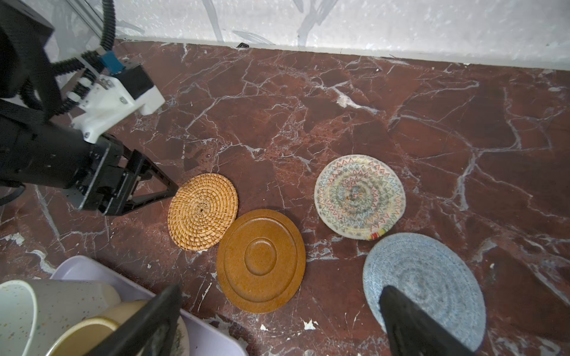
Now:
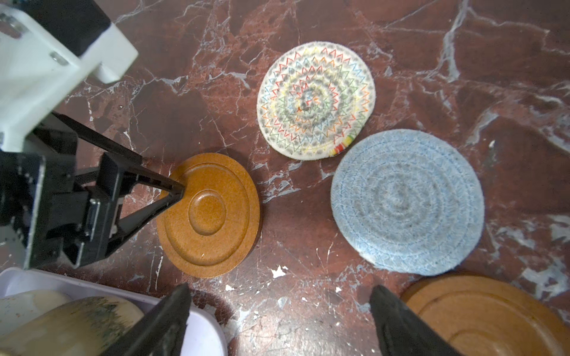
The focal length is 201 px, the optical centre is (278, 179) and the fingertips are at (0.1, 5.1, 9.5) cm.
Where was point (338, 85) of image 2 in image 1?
[378, 190]
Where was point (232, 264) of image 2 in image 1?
[274, 306]
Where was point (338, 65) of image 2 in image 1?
[380, 175]
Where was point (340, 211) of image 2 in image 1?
[369, 286]
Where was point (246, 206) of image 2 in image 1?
[294, 260]
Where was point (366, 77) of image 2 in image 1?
[400, 190]
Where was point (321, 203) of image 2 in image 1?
[353, 275]
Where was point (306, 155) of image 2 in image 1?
[347, 233]
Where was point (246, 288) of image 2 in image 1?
[278, 332]
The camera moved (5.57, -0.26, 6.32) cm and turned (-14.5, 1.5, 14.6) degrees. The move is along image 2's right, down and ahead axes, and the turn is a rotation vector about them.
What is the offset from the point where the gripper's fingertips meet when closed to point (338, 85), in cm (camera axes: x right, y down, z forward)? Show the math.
Same point in image 1: (378, 190)
Lens distortion: small
With the camera's turn undone = (378, 190) rotated by (14.5, -1.5, -14.6) degrees = (368, 114)
Parallax in x = 368 − 338 = 30 px
Pixels from centre = 368 − 278 = 90 px
Depth = (focal length × move right − pixels from centre × move ahead) ÷ parallax = (201 × 5.57 − 90 × 6.32) ÷ 30 = (1119.57 − 568.8) ÷ 30 = 550.77 ÷ 30 = 18.4 cm
Right of the camera ≈ 5.6 cm
Down from the camera ≈ -8.0 cm
Offset = (right, down, depth) − fingertips = (5.6, -8.0, 18.4) − (0.1, 5.1, 9.5) = (5.5, -13.1, 8.9) cm
Would the fingertips close on that exact spot? no
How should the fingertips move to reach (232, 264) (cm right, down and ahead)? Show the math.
Same point in image 1: (274, 306)
Lens distortion: small
With the camera's turn undone = (274, 306) rotated by (14.5, -1.5, -14.6) degrees = (292, 242)
Parallax in x = 292 − 232 = 60 px
Pixels from centre = 292 − 278 = 14 px
Depth = (focal length × move right − pixels from centre × move ahead) ÷ parallax = (201 × 5.57 − 14 × 6.32) ÷ 60 = (1119.57 − 88.48) ÷ 60 = 1031.09 ÷ 60 = 17.2 cm
Right of the camera ≈ -3.9 cm
Down from the camera ≈ 6.8 cm
Offset = (right, down, depth) − fingertips = (-3.9, 6.8, 17.2) − (0.1, 5.1, 9.5) = (-4.0, 1.7, 7.7) cm
Would the fingertips close on that exact spot? no
